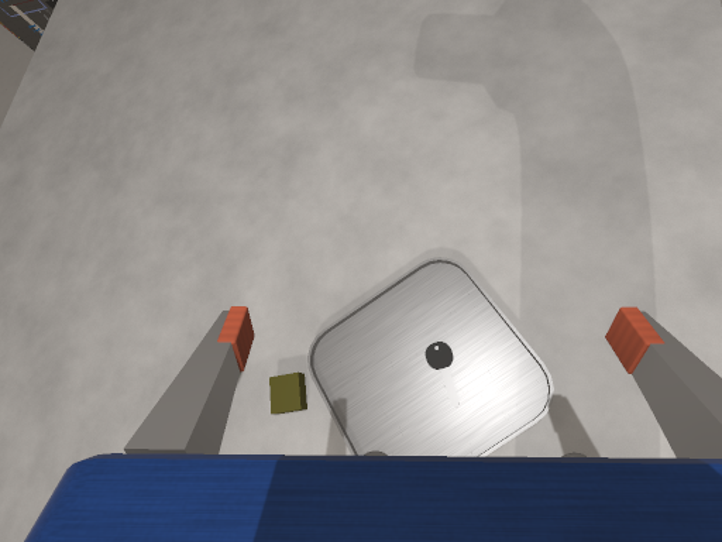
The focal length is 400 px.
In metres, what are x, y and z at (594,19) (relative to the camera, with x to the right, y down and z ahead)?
(0.244, -0.263, 0.420)

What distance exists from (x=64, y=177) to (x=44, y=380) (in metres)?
0.29

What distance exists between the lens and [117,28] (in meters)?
0.66

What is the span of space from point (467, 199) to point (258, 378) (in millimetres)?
268

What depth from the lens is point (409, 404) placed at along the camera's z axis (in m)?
0.34

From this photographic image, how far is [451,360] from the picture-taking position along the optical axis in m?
0.34

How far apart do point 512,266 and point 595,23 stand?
28.1 centimetres

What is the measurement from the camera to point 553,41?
424 mm

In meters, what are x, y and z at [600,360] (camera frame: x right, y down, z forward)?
(0.189, 0.071, 0.318)

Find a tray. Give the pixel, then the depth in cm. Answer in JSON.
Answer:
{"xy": [398, 377], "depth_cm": 35.3}

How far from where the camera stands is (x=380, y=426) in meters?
0.34

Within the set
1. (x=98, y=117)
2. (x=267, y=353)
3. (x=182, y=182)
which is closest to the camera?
(x=267, y=353)

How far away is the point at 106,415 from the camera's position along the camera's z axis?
0.42m

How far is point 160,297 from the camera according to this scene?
1.496 ft

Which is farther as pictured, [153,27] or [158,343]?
[153,27]

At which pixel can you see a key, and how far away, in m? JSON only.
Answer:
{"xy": [443, 364], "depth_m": 0.342}

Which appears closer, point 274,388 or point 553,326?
point 553,326

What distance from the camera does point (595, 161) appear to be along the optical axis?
0.37 metres

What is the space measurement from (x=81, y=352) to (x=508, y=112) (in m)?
0.54

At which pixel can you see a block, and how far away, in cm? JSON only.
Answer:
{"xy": [288, 393], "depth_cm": 36.3}
